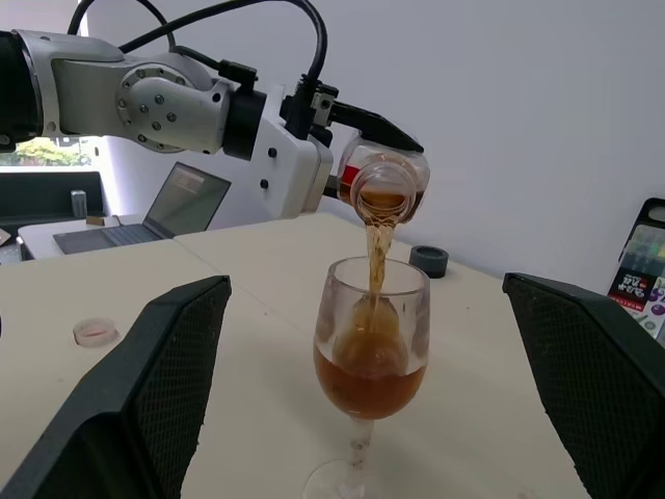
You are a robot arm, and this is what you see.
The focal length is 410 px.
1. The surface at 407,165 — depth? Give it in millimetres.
The camera is 228 mm from the surface at 407,165.
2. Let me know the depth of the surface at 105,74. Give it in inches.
9.2 in or so.
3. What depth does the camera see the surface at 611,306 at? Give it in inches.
Estimated at 2.9 in.
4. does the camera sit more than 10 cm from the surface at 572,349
no
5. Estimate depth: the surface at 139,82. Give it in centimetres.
23.9 cm from the camera.
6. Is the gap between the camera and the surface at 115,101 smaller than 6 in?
no
